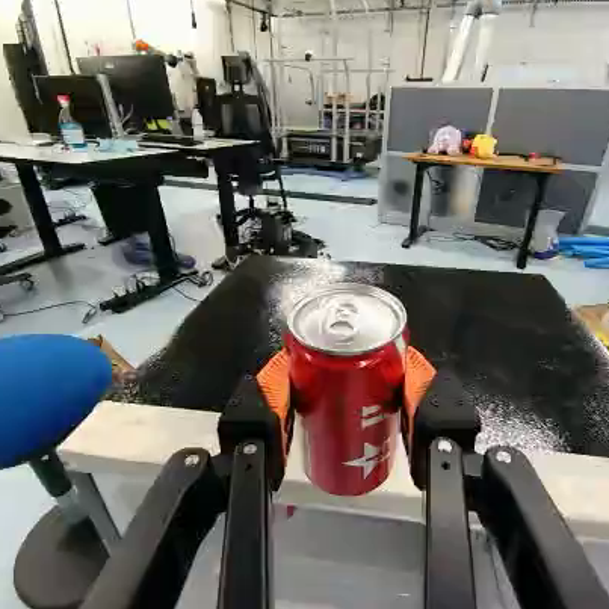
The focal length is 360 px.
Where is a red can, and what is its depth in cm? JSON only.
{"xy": [348, 327], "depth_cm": 17.2}
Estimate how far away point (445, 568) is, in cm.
9.0
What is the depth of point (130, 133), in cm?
206.0
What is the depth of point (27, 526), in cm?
96.5
